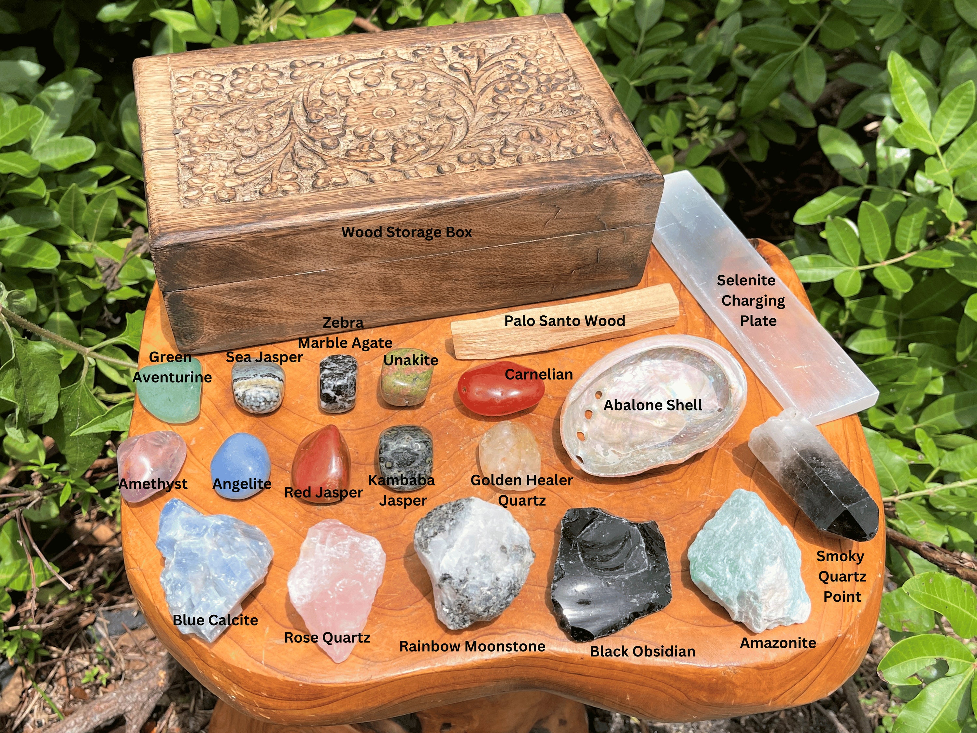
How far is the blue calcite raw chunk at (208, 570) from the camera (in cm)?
29.7
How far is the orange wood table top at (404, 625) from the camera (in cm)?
30.8
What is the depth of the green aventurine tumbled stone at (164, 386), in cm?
35.2
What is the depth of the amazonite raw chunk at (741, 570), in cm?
30.2
